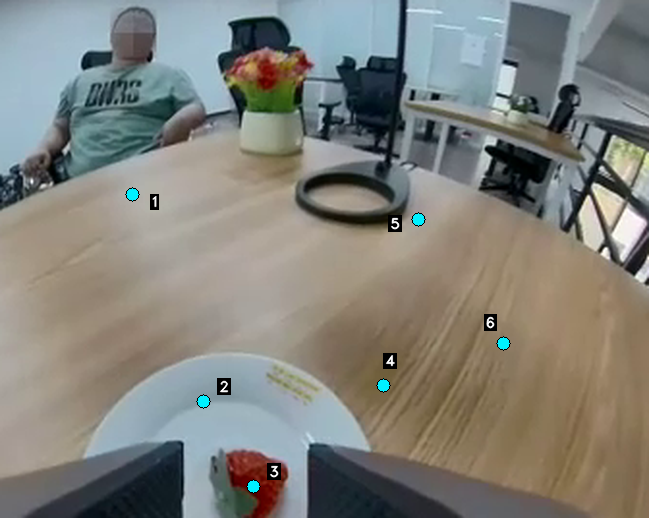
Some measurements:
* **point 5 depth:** 38.3 cm
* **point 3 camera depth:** 11.4 cm
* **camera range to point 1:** 39.2 cm
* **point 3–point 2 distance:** 5.9 cm
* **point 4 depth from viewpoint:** 18.1 cm
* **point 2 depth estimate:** 14.8 cm
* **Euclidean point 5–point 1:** 41.8 cm
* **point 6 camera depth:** 22.7 cm
